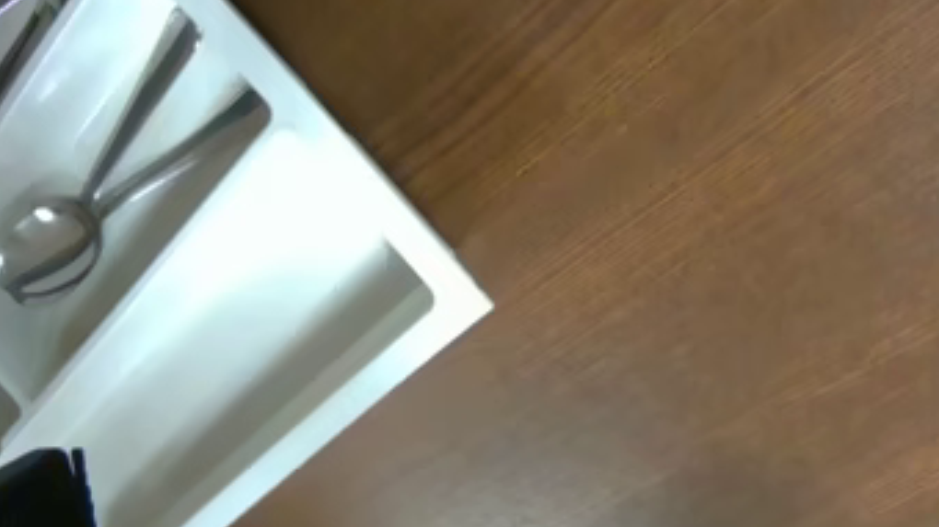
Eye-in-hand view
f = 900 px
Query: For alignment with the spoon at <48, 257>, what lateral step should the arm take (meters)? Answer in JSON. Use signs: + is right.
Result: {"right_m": -0.242}
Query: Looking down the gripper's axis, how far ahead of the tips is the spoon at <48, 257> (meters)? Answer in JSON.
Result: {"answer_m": 0.330}
